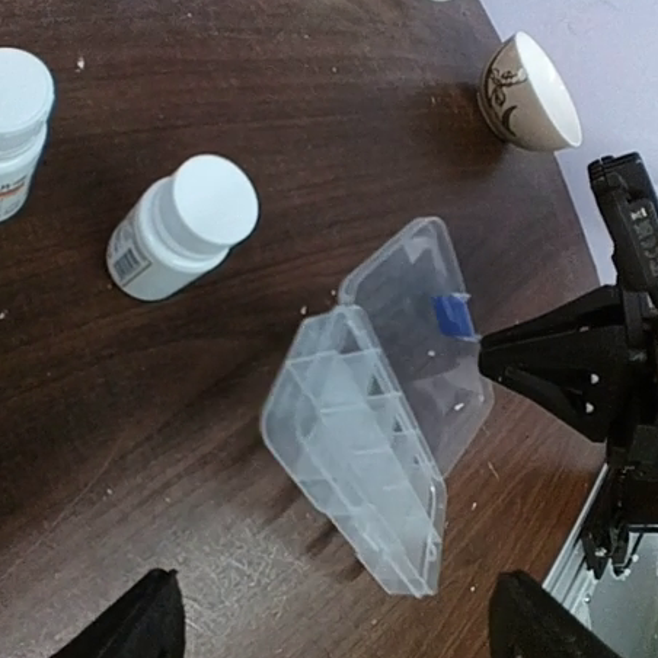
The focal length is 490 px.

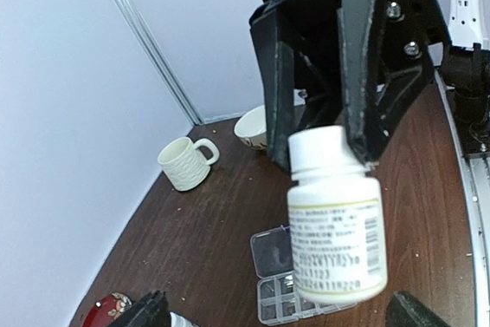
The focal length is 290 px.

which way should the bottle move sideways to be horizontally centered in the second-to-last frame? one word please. Right.
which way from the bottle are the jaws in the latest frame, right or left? Left.
